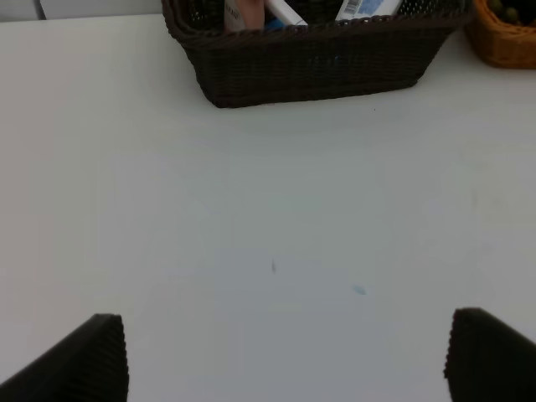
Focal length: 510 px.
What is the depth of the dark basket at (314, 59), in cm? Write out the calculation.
True span ≈ 24.1 cm
Edge pixels: (186, 54), (435, 54)
Span in pixels = 435 - 186 = 249 px
Depth = focal length × true span / span in pixels = 510 × 24.1 / 249 = 49.4 cm
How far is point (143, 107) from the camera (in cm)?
53.0
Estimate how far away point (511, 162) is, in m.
0.506
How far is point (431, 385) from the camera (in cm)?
36.7
